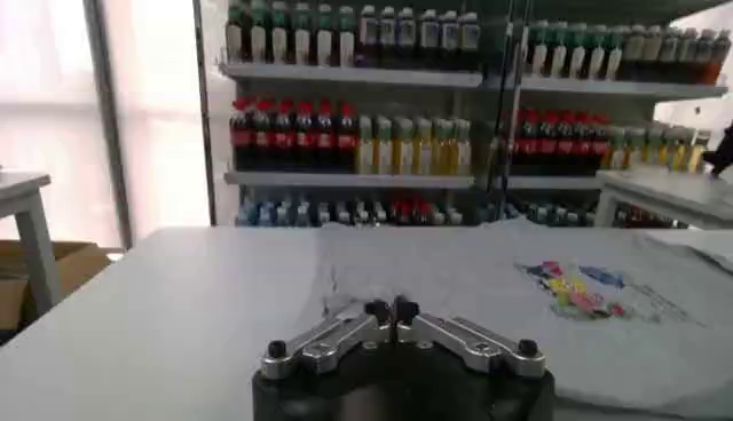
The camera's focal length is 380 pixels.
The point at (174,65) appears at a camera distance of 5.7 feet.
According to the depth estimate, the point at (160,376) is 0.9 feet from the camera.
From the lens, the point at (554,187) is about 4.7 feet away.
